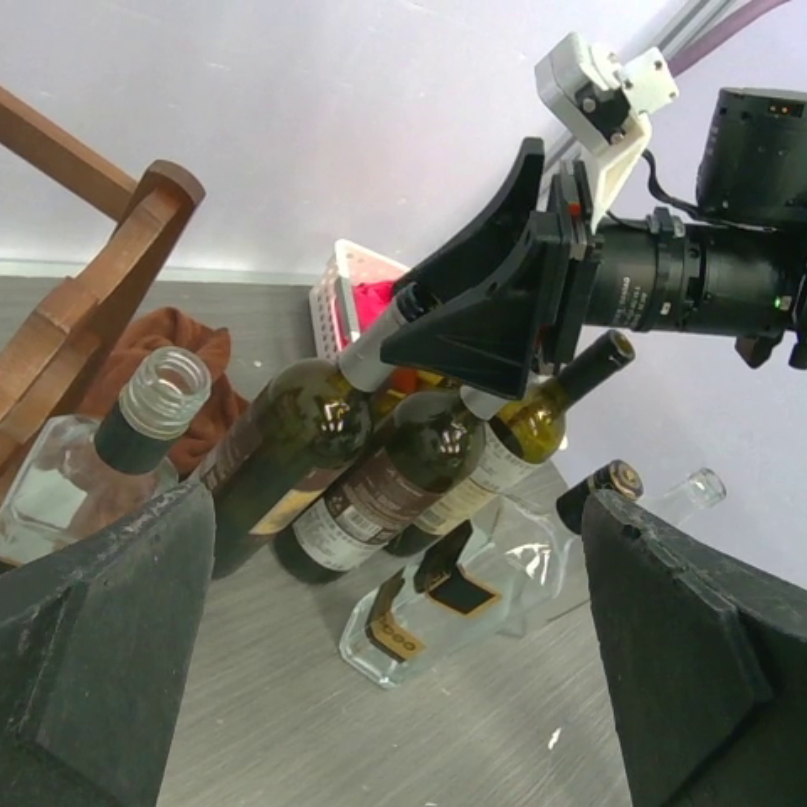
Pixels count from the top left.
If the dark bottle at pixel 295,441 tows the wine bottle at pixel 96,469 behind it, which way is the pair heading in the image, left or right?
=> right
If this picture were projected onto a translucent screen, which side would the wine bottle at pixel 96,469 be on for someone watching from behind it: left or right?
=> right
